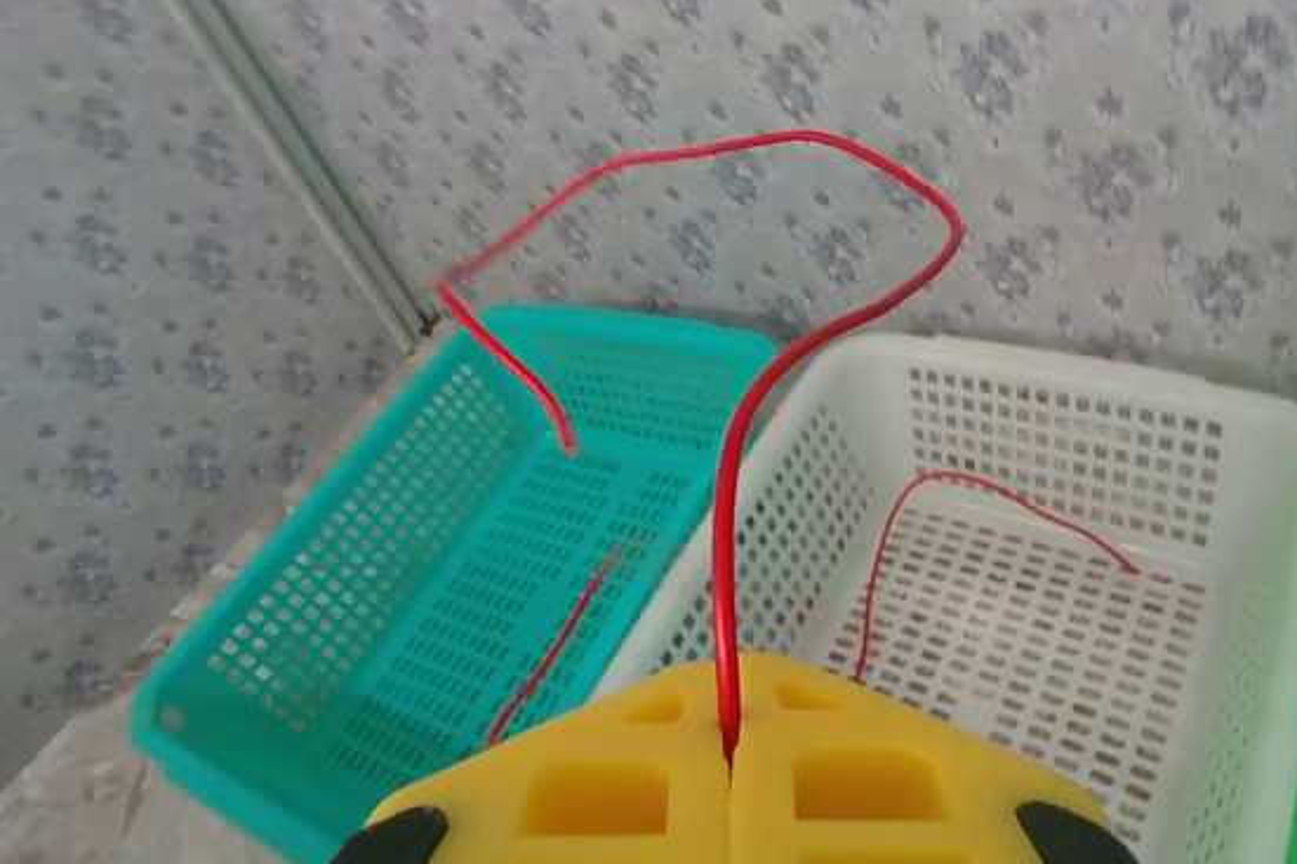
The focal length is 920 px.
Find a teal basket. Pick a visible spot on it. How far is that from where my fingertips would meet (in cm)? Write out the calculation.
Where the fingertips would meet: at (729, 704), depth ≈ 9.3 cm
Teal basket: at (351, 667), depth ≈ 58.7 cm
Ahead = object depth - fingertip depth = 58.7 - 9.3 = 49.4 cm
Right of the fingertips ≈ -23.7 cm
Down from the fingertips ≈ 16.4 cm
Straight-line distance = sqrt(ahead^2 + right^2 + down^2) = sqrt(49.4^2 + (-23.7)^2 + 16.4^2) = 57.2 cm
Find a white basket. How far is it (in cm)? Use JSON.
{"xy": [1156, 683], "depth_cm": 44.3}
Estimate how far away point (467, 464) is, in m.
0.662
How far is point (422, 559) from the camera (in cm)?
63.2
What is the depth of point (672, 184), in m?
0.644
